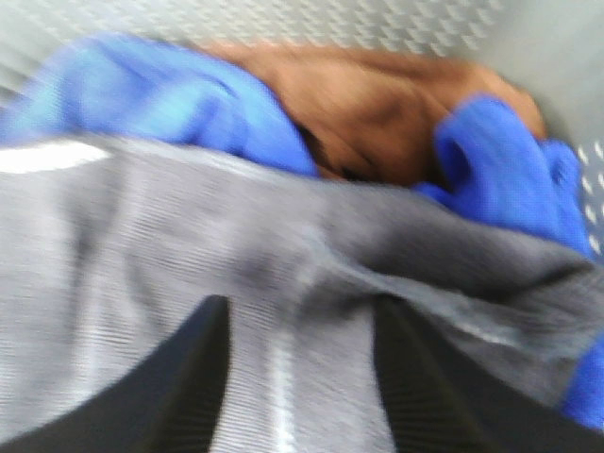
Please verify whether the lens is less than 400 millimeters from the point at (259, 365). (yes/no) Answer: Yes.
distance camera the point at (167, 407)
Reply in plain English. Answer: The point at (167, 407) is at a depth of 70 millimeters.
I'd like to know which is nearer the camera: the point at (451, 188) or the point at (356, 249). Reply in plain English. Answer: For the point at (451, 188) versus the point at (356, 249), closer to the camera is the point at (356, 249).
camera to the point at (570, 72) distance pls
Reply in plain English. Answer: Seen from the camera, the point at (570, 72) lies at a depth of 158 millimeters.
Please tell me the depth of the point at (42, 210) as seen from the camera. Reply in plain English. Answer: The camera depth at the point at (42, 210) is 161 millimeters.
